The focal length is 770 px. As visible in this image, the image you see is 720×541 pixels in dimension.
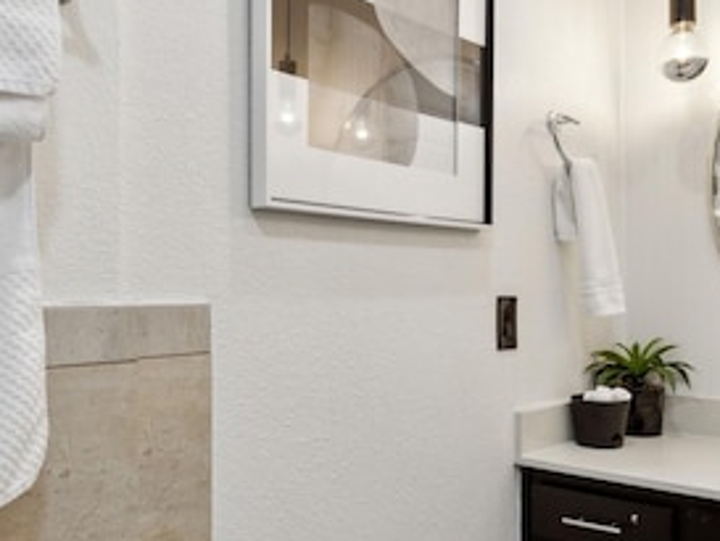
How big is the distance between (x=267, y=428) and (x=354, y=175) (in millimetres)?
474

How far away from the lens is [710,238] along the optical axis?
2040 mm

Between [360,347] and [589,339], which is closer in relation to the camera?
[360,347]

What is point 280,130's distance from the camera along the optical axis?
1266mm

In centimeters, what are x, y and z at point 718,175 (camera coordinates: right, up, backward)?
(98, 26, -202)

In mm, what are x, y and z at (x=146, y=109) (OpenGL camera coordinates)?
(-301, 229, -1127)

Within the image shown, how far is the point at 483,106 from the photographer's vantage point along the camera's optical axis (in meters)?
1.69

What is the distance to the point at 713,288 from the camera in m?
2.03

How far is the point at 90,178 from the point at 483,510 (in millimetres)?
1142

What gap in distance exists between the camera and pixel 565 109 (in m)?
2.00

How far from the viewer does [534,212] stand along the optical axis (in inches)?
73.9

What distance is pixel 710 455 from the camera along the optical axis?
5.92 ft

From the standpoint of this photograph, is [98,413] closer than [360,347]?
Yes

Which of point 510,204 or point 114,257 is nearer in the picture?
point 114,257

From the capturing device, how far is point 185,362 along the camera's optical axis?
1.15 meters

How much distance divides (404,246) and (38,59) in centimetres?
81

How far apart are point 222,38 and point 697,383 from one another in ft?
5.17

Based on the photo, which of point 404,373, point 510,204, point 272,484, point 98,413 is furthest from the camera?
point 510,204

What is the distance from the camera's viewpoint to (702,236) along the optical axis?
206 centimetres

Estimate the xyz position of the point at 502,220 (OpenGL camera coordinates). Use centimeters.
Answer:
(34, 12, -178)

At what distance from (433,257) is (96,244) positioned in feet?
2.44

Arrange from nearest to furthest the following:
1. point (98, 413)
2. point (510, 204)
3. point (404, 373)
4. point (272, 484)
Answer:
point (98, 413), point (272, 484), point (404, 373), point (510, 204)

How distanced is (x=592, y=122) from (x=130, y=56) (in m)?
1.39
